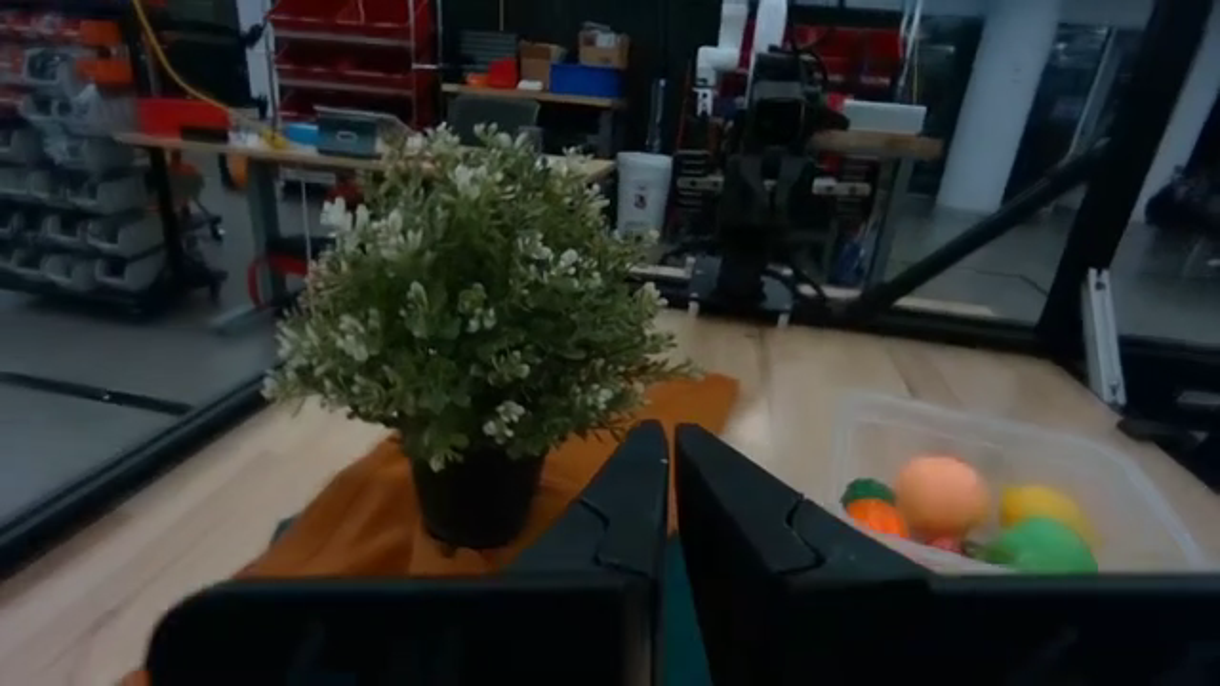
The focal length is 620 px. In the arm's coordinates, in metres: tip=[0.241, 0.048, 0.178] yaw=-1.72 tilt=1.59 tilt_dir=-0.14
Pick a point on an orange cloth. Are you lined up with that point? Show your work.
Orange cloth: pixel (357, 536)
Where the gripper would land, going straight down: below the image
Offset right in the image ~ -0.140 m
Offset up in the image ~ 0.195 m
Image right, in the arm's axes = (cos(yaw), sin(yaw)) = (cos(-1.72), sin(-1.72)) = (-0.149, -0.989)
Image up, in the arm's axes = (-sin(yaw), cos(yaw)) = (0.989, -0.149)
Move = offset right * image right + offset up * image up = -0.140 * (-0.149, -0.989) + 0.195 * (0.989, -0.149) = (0.214, 0.109) m
New position = tip + move = (0.241, 0.048) + (0.214, 0.109) = (0.455, 0.157) m
Distance to move = sqrt(0.214**2 + 0.109**2) = 0.240 m
Lined up (within 0.02 m)? 0.240 >= 0.02, so no
